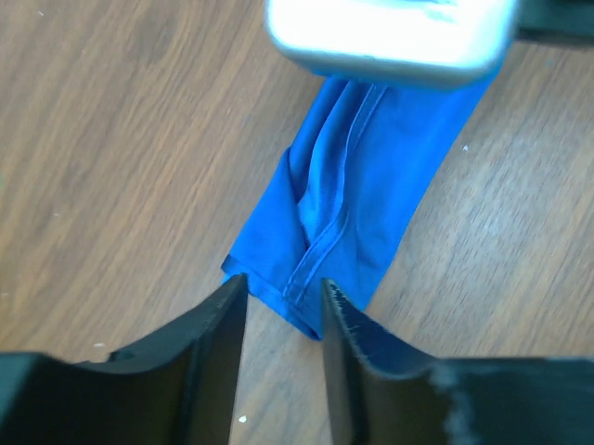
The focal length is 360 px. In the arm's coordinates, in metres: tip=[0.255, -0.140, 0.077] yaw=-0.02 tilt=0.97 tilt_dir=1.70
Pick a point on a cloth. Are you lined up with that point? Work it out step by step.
Cloth: pixel (330, 217)
Going straight down, the gripper lands at: (294, 282)
Offset right in the image ≈ 0.014 m
Offset up in the image ≈ 0.033 m
Image right, in the arm's axes = (cos(yaw), sin(yaw)) = (cos(-0.02), sin(-0.02)) = (1.000, -0.020)
Image up, in the arm's axes = (-sin(yaw), cos(yaw)) = (0.020, 1.000)
Move = offset right × image right + offset up × image up = 0.014 × (1.000, -0.020) + 0.033 × (0.020, 1.000) = (0.015, 0.033) m
Target = tip + move = (0.255, -0.140) + (0.015, 0.033) = (0.270, -0.107) m
Length of the move = √(0.015² + 0.033²) = 0.036 m
Lined up (within 0.02 m)? 0.036 ≥ 0.02, so no
